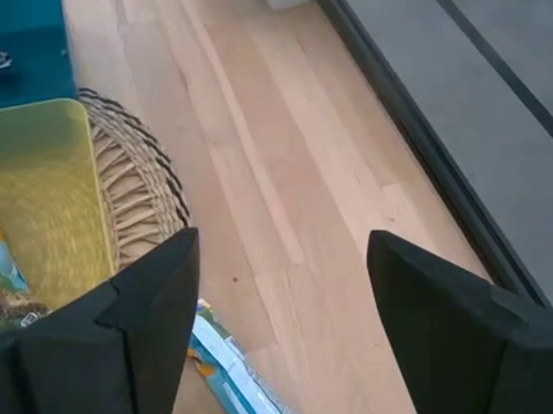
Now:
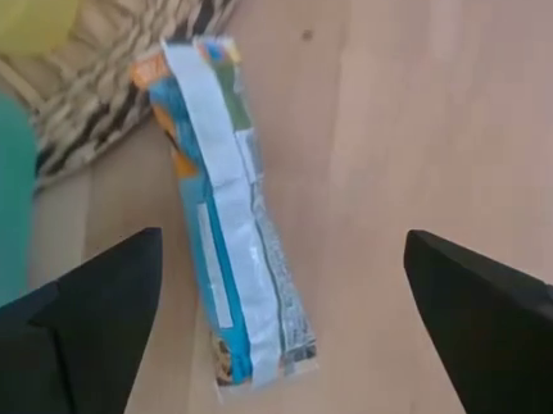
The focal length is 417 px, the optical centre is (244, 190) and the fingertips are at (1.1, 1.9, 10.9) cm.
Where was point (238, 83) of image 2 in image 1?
[214, 317]
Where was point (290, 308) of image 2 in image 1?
out of view
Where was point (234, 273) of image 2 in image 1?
[256, 411]
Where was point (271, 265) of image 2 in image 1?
[271, 399]
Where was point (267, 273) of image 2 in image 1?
[271, 404]
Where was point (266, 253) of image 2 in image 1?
[265, 393]
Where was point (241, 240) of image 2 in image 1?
[251, 390]
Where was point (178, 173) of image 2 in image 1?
[205, 375]
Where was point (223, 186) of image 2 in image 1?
[231, 367]
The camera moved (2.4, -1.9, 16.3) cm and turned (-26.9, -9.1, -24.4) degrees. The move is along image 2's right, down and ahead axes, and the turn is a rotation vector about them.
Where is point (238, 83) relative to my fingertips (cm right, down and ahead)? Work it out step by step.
In image 1: (214, 317)
Lens distortion: small
Corrected for the turn = (214, 317) rotated by (26.9, 9.1, 24.4) degrees = (272, 113)
Disparity in x = 272 - 238 = 34 px
Pixels from centre = 272 - 244 = 28 px
Depth = (focal length × move right - pixels from centre × move ahead) / disparity = (417 × 2.4 - 28 × 16.3) / 34 = (1000.8 - 456.4) / 34 = 544.4 / 34 = 16.0 cm
Right of the camera = (x - centre x) × depth / focal length = (238 - 244) × 16.0 / 417 = -0.2 cm
Down from the camera = (y - centre y) × depth / focal length = (83 - 190) × 16.0 / 417 = -4.1 cm
Offset = (right, down, depth) - fingertips = (-0.2, -4.1, 16.0) - (1.1, 1.9, 10.9) = (-1.3, -6.0, 5.1) cm
If I closed now, would that point be between the fingertips? no
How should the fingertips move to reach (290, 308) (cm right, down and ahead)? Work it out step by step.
In image 1: out of view, so can't triangulate
Depth ≈ 15.6 cm
Right of the camera = (x - centre x) × depth / focal length = (290 - 244) × 15.6 / 417 = 1.7 cm
Down from the camera = (y - centre y) × depth / focal length = (308 - 190) × 15.6 / 417 = 4.4 cm
Offset = (right, down, depth) - fingertips = (1.7, 4.4, 15.6) - (1.1, 1.9, 10.9) = (0.6, 2.5, 4.7) cm
If I closed now, would that point be between the fingertips? no
